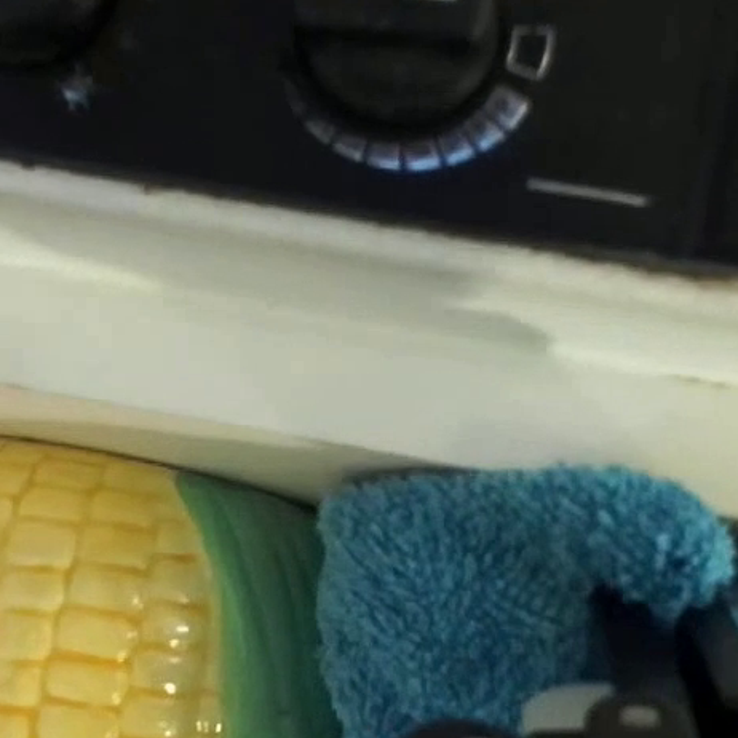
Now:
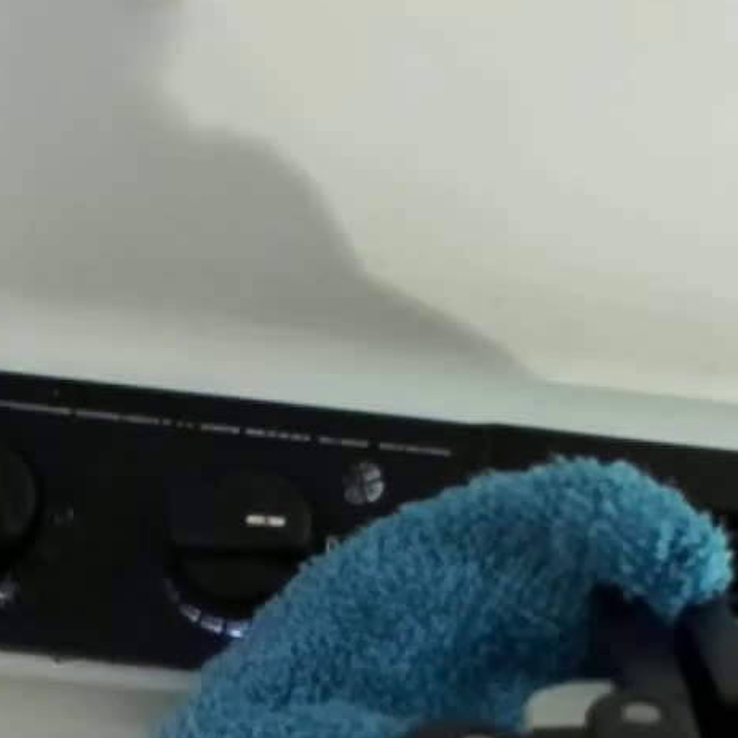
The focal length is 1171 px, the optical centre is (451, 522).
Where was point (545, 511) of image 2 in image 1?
moved
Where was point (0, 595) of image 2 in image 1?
[70, 95]
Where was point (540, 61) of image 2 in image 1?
out of view
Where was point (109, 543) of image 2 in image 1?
[212, 27]
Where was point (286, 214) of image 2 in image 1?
out of view
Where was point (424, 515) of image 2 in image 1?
moved
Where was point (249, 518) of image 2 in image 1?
out of view
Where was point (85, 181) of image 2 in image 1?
out of view
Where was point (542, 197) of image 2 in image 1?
out of view
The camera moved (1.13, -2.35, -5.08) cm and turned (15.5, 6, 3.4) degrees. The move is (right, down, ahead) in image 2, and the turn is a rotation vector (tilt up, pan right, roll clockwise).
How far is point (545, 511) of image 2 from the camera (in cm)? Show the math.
In image 1: it moved, so can't triangulate
Estimated depth ≈ 16.2 cm
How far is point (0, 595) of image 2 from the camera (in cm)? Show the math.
In image 1: (70, 95)
Lens distortion: small
Corrected for the turn = (70, 95) rotated by (-15.5, -6, -3.4) degrees = (-60, 445)
Parallax in y = 445 - 595 = -150 px
Pixels from centre = 445 - 522 = -77 px
Depth = (focal length * move down - pixels from centre * move ahead) / parallax = (1171 * (-2.35) - (-77) * (-5.08)) / (-150) = (-2751.85 - 391.16) / (-150) = -3143.01 / (-150) = 21.0 cm
